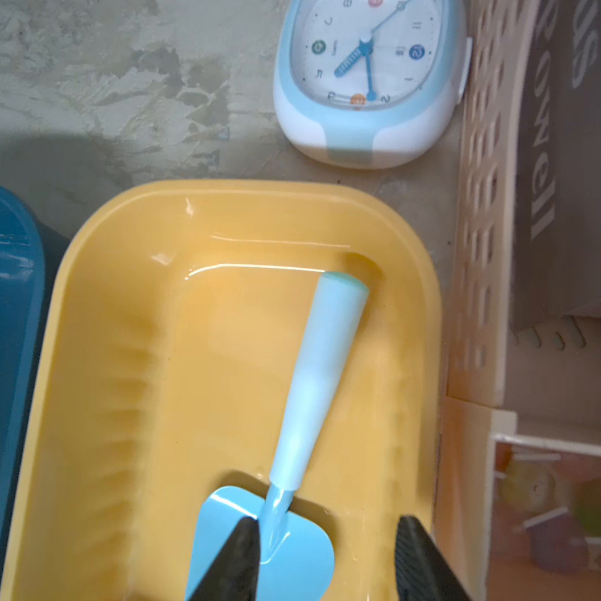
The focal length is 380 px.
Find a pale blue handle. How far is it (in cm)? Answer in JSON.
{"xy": [339, 302], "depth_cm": 18.1}
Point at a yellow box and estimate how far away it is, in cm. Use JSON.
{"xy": [193, 264], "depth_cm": 21.8}
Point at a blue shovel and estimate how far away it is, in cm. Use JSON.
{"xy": [297, 549], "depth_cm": 19.0}
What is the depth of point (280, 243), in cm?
20.4
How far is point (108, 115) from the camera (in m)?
0.255
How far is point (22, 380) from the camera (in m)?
0.165
